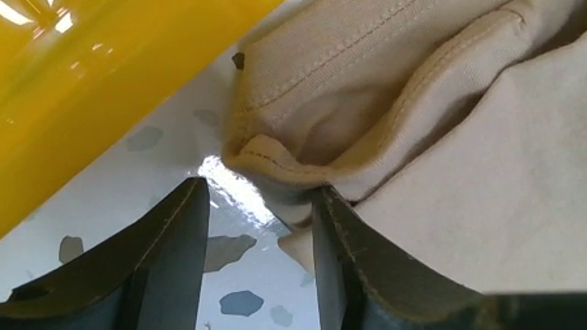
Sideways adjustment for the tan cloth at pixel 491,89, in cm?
7.2 cm to the right, roughly.
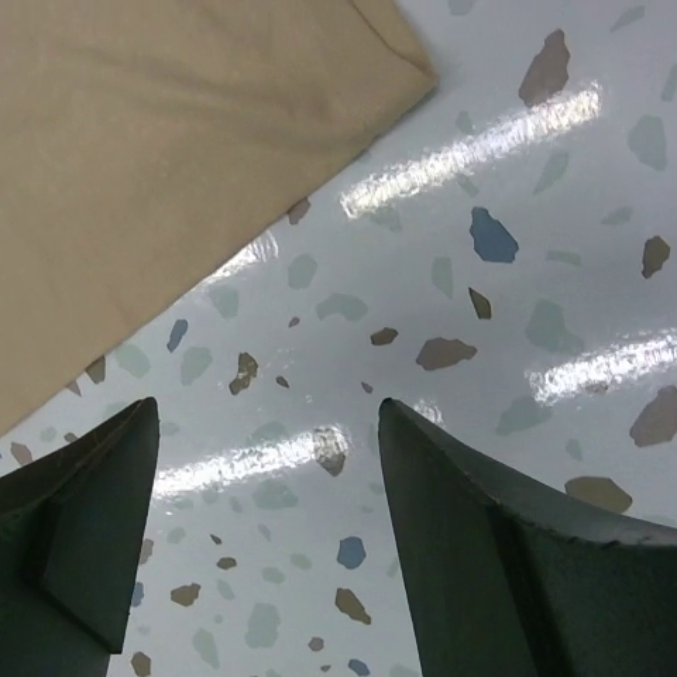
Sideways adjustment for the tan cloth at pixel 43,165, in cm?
9.9 cm to the left, roughly.
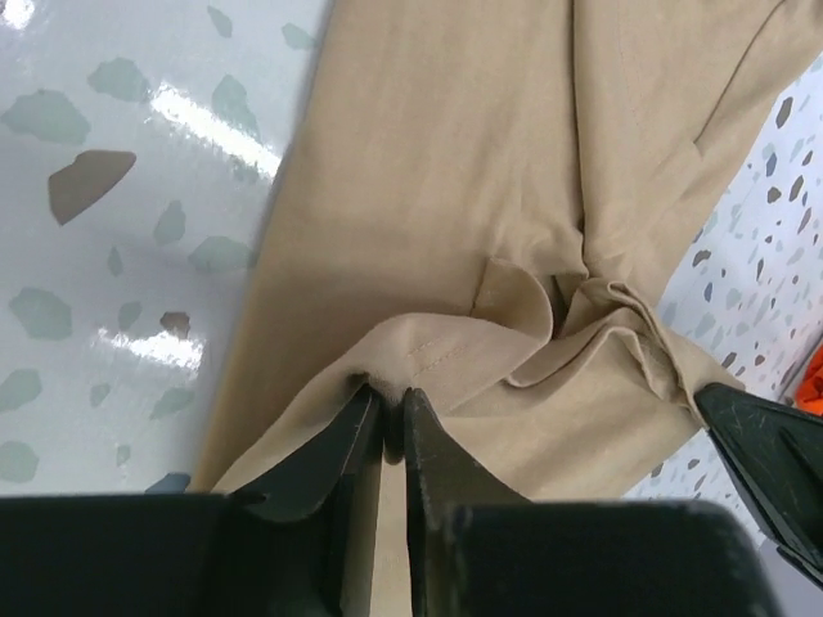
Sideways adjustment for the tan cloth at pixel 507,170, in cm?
4.6 cm to the right, roughly.
